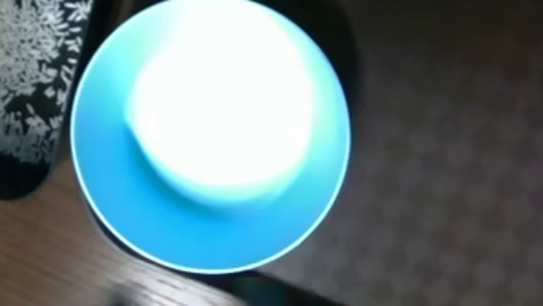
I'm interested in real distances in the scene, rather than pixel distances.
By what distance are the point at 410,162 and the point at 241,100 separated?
8.8 centimetres

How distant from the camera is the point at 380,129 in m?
0.265

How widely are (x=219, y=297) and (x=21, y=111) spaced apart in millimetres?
148

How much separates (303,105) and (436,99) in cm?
6.3

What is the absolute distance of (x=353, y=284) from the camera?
27.7 cm

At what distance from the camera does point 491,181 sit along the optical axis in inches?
10.62

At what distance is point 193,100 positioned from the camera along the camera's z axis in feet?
0.850

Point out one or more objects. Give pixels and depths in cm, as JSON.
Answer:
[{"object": "brown serving tray", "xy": [499, 172], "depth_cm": 26.9}, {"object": "pale blue bowl", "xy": [211, 132], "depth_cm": 26.3}]

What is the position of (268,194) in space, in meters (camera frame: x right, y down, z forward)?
(-0.003, 0.021, 0.265)

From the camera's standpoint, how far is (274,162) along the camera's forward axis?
265 millimetres

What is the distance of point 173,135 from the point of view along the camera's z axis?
0.263 m

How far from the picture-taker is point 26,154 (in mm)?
265

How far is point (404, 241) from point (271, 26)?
0.130 meters

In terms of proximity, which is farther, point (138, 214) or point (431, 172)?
point (431, 172)

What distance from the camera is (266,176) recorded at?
266 mm

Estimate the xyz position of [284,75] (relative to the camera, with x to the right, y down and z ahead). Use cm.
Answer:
(0.5, -3.8, 25.3)

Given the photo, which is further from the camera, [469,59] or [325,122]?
[469,59]

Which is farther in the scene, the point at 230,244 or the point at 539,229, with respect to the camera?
the point at 539,229
